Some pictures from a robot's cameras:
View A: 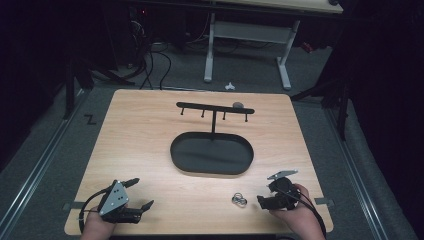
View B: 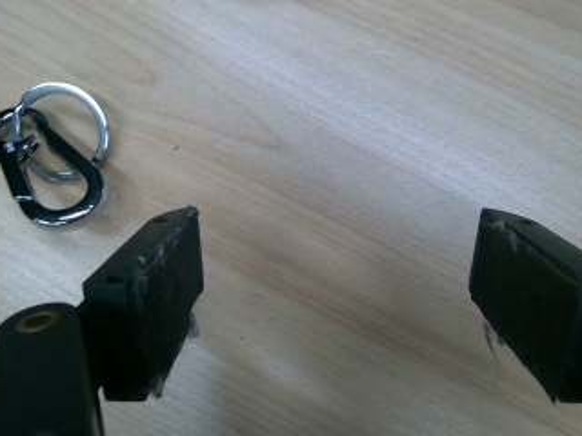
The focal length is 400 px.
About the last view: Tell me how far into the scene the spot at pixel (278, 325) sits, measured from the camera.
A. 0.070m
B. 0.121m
B. 0.121m
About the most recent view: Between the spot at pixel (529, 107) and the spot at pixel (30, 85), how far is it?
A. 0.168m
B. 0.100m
A. 0.168m
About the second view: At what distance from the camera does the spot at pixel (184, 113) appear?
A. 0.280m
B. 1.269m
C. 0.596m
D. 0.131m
D. 0.131m
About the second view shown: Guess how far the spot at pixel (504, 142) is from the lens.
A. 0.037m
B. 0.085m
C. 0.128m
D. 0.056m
C. 0.128m
